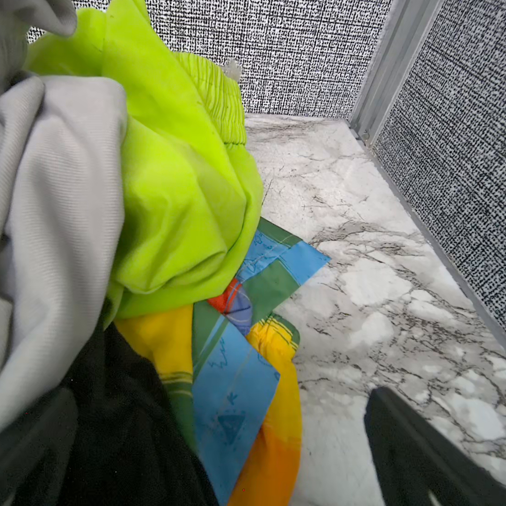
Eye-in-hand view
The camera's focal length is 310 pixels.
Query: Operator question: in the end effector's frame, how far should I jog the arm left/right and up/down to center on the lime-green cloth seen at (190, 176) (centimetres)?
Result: left 1.2cm / up 4.8cm
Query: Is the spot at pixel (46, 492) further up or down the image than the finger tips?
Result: down
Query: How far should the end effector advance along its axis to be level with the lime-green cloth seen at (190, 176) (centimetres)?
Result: 6.5cm
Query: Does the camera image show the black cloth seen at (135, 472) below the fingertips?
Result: yes
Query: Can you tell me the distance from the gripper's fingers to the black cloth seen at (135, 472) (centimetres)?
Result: 4.1cm
